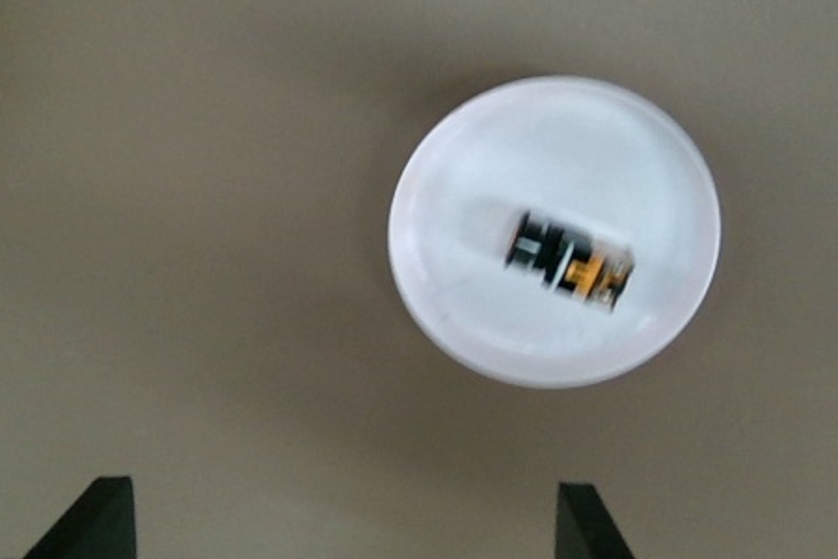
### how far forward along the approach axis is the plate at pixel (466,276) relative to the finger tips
10.9 in

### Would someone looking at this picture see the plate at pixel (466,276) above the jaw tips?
Yes

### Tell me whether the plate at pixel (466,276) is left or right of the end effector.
Right

